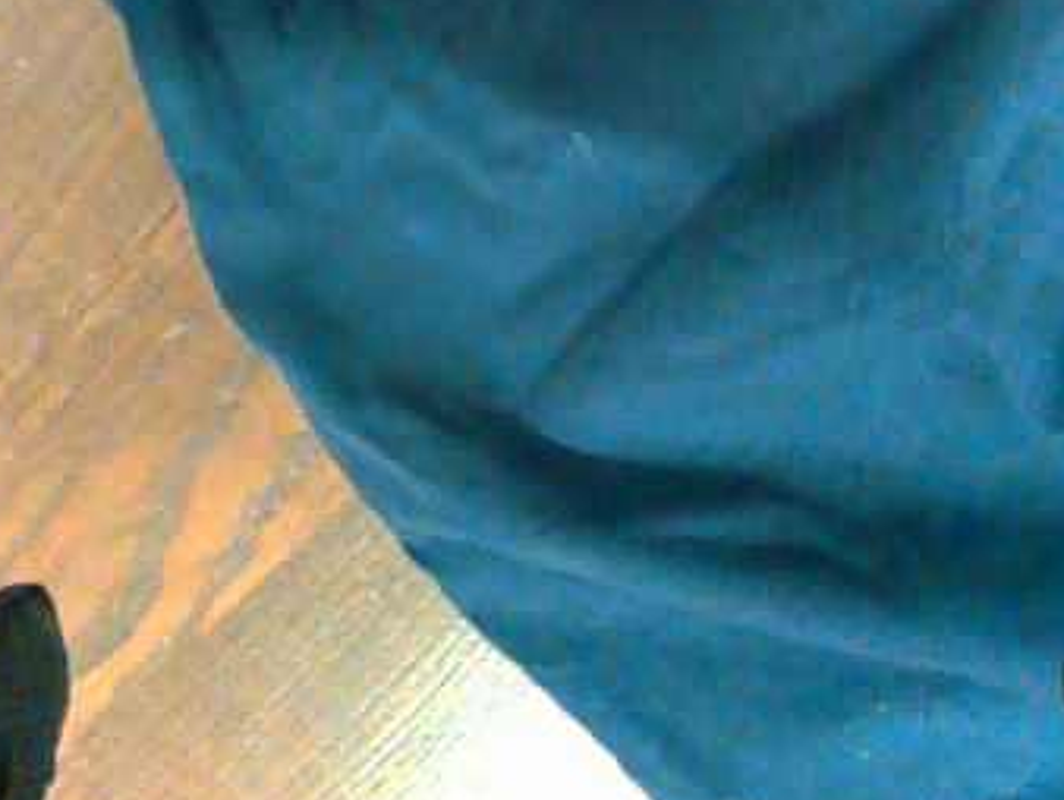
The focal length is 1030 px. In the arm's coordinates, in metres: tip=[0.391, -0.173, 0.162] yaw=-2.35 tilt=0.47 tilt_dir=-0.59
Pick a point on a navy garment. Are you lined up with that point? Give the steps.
Navy garment: pixel (870, 124)
Where the gripper would land: (611, 479)
Gap right in the picture: about 0.047 m
Gap up in the picture: about 0.068 m
Picture right, in the arm's axes = (cos(yaw), sin(yaw)) = (cos(-2.35), sin(-2.35)) = (-0.703, -0.711)
Picture up, in the arm's axes = (-sin(yaw), cos(yaw)) = (0.711, -0.703)
Move = gap right * picture right + gap up * picture up = 0.047 * (-0.703, -0.711) + 0.068 * (0.711, -0.703) = (0.015, -0.081) m
Target = tip + move = (0.391, -0.173) + (0.015, -0.081) = (0.406, -0.254) m
Distance to move = sqrt(0.015^2 + (-0.081)^2) = 0.082 m
Lined up (within 0.02 m)? 0.082 >= 0.02, so no
